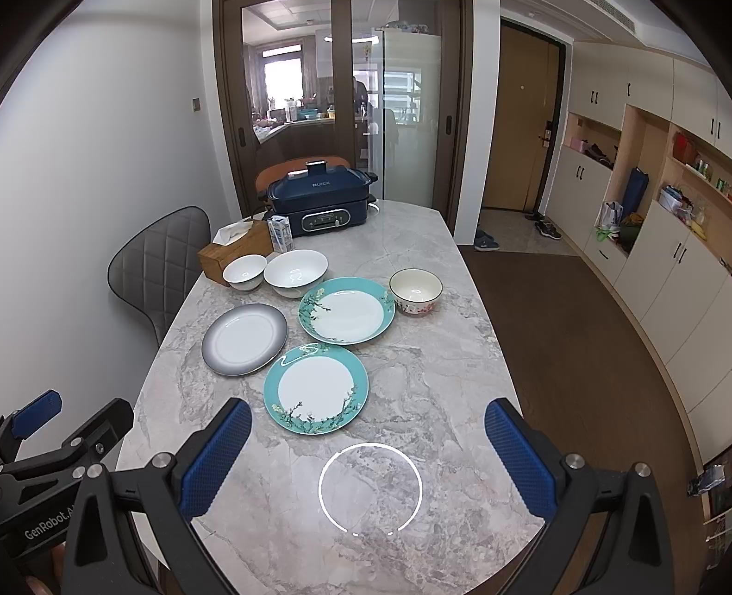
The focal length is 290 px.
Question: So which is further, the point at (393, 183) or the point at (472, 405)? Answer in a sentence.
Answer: Comparing the point at (393, 183) with the point at (472, 405), the object at greater depth is the point at (393, 183).

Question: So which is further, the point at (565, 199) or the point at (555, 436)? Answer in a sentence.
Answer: Comparing the point at (565, 199) with the point at (555, 436), the object at greater depth is the point at (565, 199).

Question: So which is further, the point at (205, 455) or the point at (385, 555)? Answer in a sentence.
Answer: Comparing the point at (205, 455) with the point at (385, 555), the object at greater depth is the point at (385, 555).

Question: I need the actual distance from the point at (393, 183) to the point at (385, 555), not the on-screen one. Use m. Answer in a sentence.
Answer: The distance of the point at (393, 183) from the point at (385, 555) is about 2.304 meters.

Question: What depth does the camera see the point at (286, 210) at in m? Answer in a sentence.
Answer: From the viewpoint of this photo, the point at (286, 210) is 0.815 meters away.

